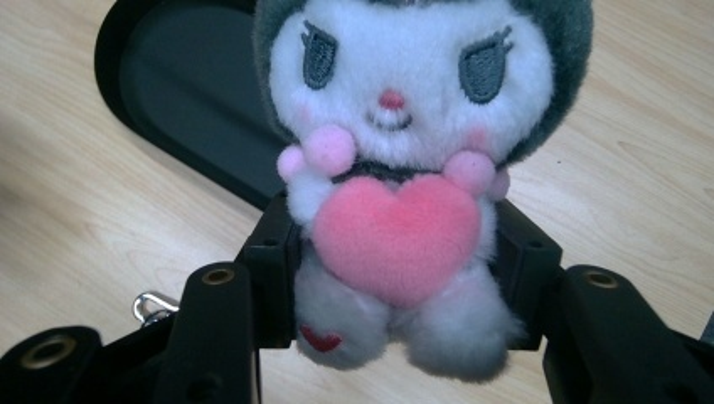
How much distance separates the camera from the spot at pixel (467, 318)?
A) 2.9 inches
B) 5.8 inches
A
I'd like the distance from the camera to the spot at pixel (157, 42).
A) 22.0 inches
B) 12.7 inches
B
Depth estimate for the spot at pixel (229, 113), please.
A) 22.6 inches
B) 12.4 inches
B
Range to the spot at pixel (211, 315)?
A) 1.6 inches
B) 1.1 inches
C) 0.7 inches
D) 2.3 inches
D
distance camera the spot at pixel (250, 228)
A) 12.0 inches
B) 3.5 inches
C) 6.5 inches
A
